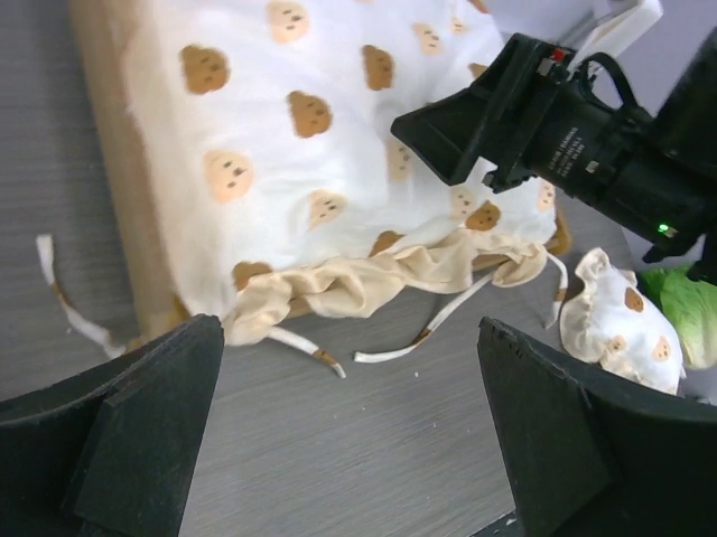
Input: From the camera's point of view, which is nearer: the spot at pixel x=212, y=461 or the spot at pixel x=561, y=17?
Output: spot at pixel x=212, y=461
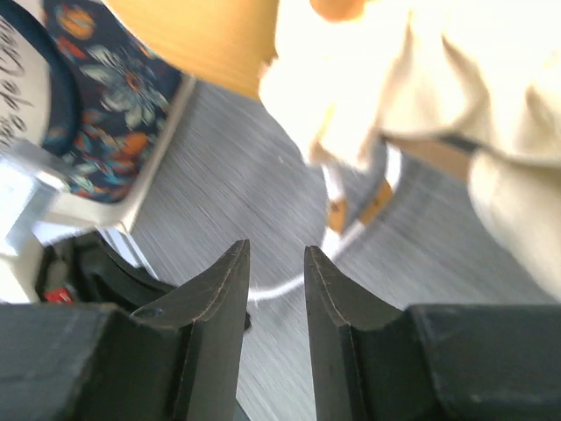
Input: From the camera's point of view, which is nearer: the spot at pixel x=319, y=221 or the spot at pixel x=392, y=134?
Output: spot at pixel x=392, y=134
